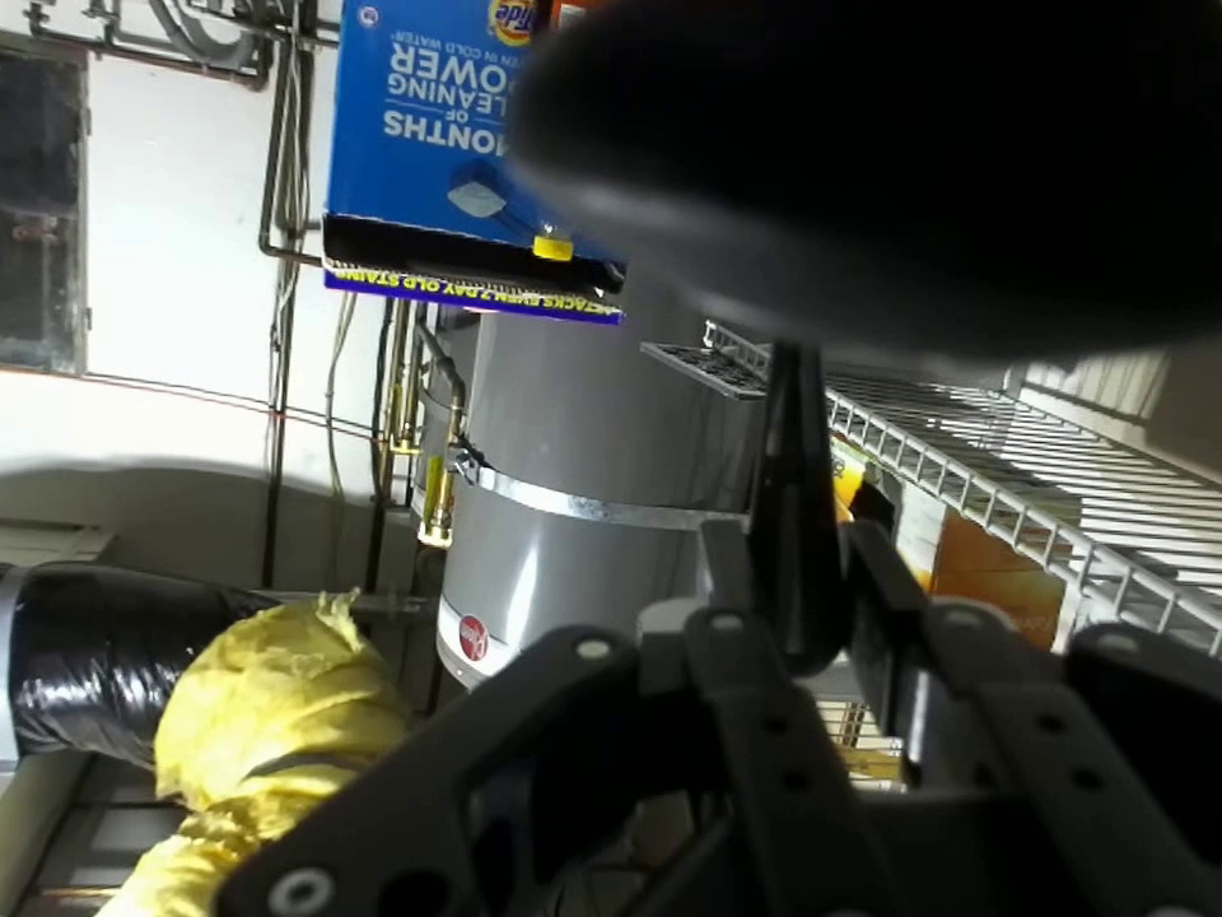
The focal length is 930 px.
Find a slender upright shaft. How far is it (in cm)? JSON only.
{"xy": [801, 484], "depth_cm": 16.1}
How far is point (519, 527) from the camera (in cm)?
144.8
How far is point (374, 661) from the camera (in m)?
1.944
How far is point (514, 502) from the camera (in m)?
1.445
